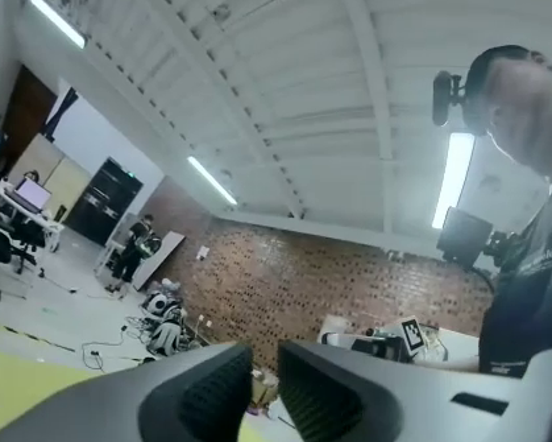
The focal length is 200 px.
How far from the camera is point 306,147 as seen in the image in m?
2.507

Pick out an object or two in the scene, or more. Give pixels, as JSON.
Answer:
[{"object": "mat", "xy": [12, 381]}]

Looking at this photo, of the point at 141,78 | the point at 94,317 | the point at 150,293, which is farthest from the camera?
the point at 150,293

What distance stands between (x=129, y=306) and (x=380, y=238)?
170.86 inches

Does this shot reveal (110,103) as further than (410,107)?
Yes

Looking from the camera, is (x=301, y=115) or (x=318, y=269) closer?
(x=301, y=115)

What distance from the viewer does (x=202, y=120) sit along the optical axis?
9.160ft

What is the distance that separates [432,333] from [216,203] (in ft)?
15.634

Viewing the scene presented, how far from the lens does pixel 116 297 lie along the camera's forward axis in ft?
9.236

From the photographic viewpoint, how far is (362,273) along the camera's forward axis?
268.1cm

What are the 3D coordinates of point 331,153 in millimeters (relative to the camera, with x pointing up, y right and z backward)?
(839, 687, -2418)

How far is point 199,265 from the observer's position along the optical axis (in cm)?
427.6

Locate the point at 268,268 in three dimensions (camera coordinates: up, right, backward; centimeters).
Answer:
(-84.1, -13.5, -346.1)

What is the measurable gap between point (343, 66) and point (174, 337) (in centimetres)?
338.9

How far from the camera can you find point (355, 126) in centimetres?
195.9

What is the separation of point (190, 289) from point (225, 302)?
3.717 feet

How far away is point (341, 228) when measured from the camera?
127.05 inches

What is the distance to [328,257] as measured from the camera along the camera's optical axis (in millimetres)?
3070
